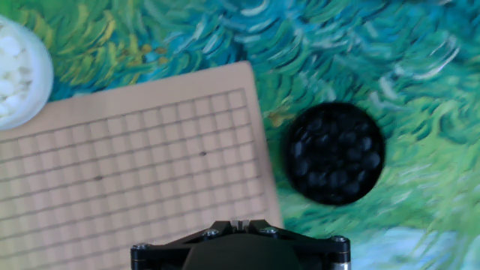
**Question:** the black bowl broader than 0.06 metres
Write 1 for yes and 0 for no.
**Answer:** 1

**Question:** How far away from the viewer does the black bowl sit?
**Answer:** around 0.431 metres

